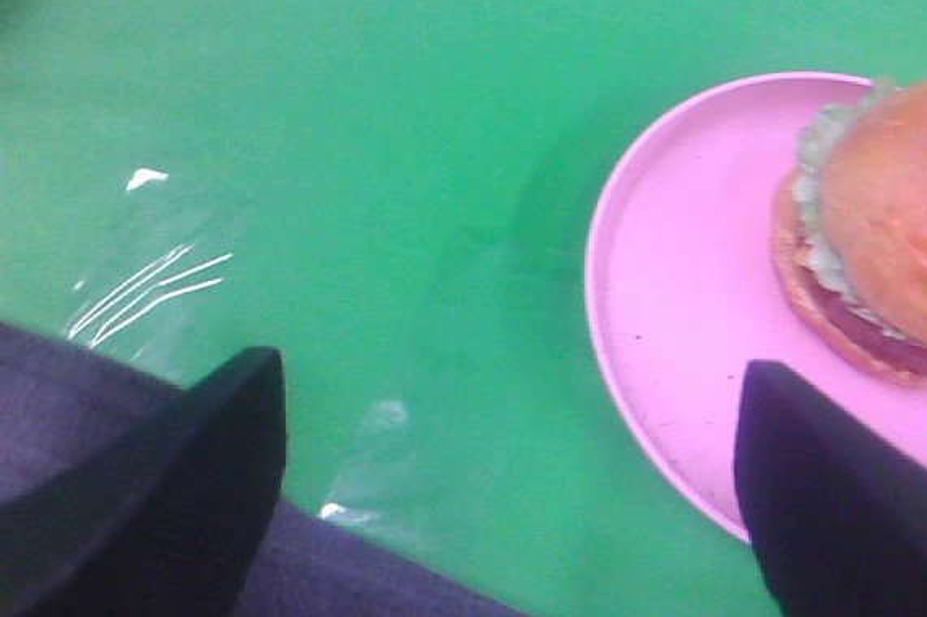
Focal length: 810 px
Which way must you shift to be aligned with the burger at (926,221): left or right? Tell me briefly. Should be right.
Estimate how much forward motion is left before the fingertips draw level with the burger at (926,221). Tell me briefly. Around 13.0 centimeters forward.
